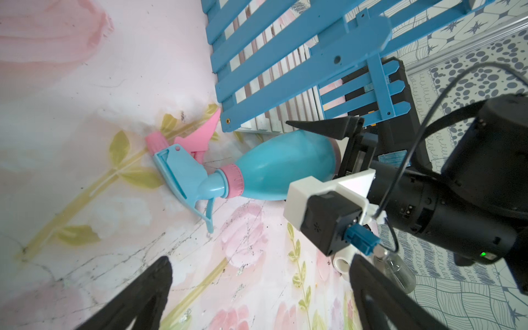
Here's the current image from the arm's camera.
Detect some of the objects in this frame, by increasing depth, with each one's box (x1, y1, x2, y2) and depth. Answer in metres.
- blue wooden crate: [202, 0, 493, 132], 0.128 m
- clear glass jar: [373, 252, 416, 294], 0.511 m

